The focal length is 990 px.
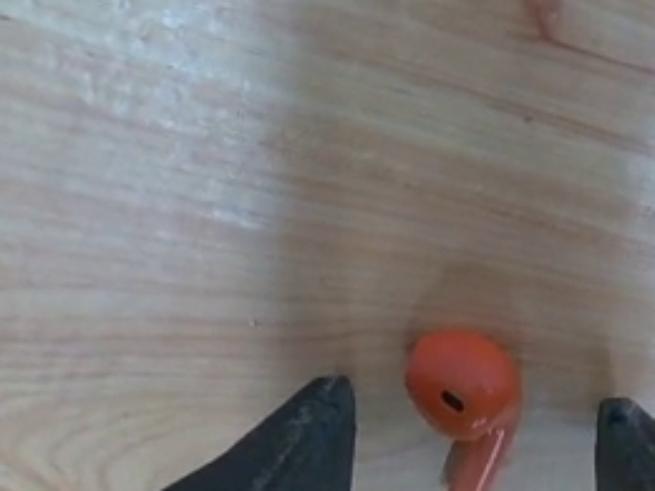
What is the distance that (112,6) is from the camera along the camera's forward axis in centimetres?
13.2

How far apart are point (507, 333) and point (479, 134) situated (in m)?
0.031

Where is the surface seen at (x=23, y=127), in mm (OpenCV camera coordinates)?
(-40, -16, 140)

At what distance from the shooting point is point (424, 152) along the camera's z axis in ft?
0.441

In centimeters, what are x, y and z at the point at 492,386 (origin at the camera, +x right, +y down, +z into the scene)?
(2.4, 2.1, 14.1)

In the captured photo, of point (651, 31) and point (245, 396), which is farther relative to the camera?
point (245, 396)

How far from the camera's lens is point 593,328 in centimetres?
14.2

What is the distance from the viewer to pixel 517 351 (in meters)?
0.145

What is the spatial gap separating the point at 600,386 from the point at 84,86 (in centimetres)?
8.5

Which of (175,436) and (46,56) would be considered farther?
(175,436)

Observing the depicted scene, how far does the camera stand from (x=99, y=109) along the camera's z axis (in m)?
0.137

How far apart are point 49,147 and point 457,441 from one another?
7.3 cm

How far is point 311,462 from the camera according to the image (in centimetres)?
11.9

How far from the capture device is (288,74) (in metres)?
0.133

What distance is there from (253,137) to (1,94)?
33 millimetres

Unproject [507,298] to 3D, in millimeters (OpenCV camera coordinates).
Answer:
(26, 8, 142)

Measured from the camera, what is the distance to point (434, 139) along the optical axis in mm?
134

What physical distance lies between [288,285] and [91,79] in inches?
1.51

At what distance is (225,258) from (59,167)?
25 millimetres

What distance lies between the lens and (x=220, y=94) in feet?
0.442

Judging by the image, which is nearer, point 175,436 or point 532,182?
point 532,182
